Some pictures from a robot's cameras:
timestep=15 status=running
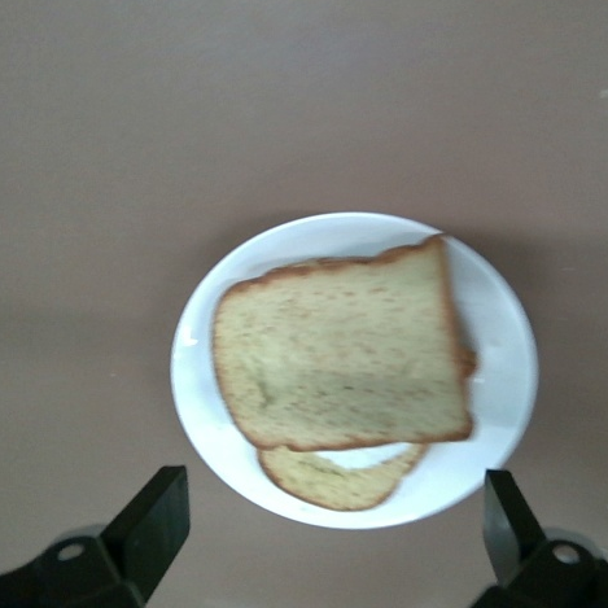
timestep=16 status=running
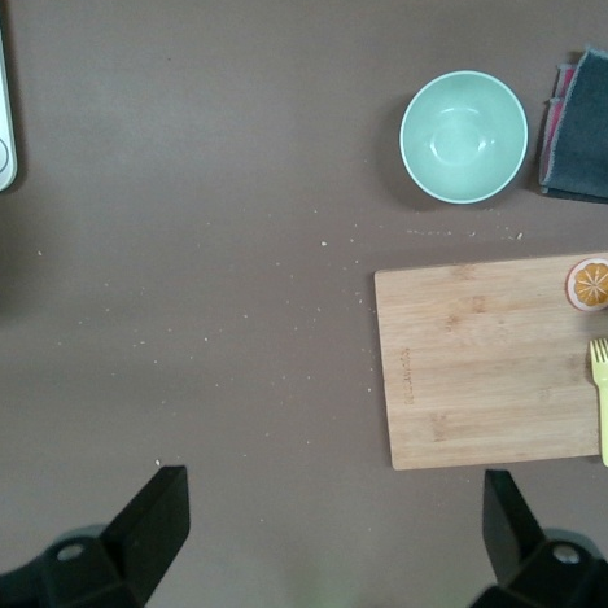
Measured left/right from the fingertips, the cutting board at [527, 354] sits 7.2 inches right.
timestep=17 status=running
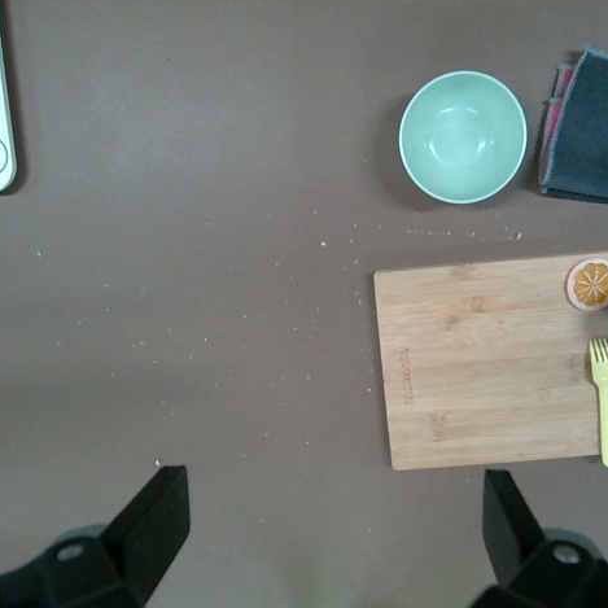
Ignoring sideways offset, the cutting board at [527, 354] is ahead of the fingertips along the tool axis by 15.1 inches.
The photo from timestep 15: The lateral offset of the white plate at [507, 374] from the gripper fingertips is 3.8 inches right.
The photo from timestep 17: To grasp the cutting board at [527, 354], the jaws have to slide right.
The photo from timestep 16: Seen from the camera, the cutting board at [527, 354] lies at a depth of 21.7 inches.
